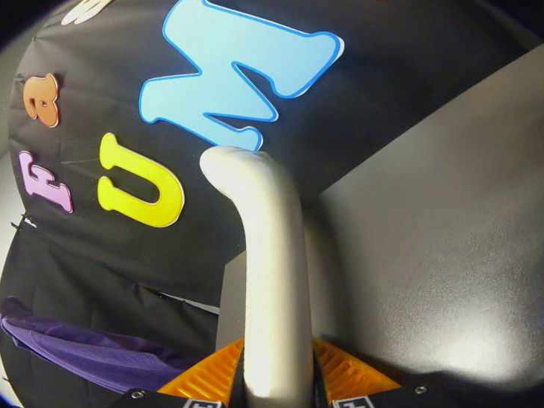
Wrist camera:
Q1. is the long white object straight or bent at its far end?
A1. It's bent at the far end, curving off to the left.

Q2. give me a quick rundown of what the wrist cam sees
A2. A long white object with a bent, rounded end rises from between the orange gripper fingers, in front of a dark grey panel. Behind it is a black cloth-like backdrop with colourful cut-out letters, including a blue one and a yellow one. Some purple fabric shows at the lower left.

Q3. distance from camera to pixel 412,76? Round it.
A3. 12 inches

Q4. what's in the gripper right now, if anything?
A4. It looks to be holding a long, smooth white object with a bent, rounded end.

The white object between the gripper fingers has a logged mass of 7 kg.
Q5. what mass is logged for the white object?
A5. Its logged mass is 7 kg.

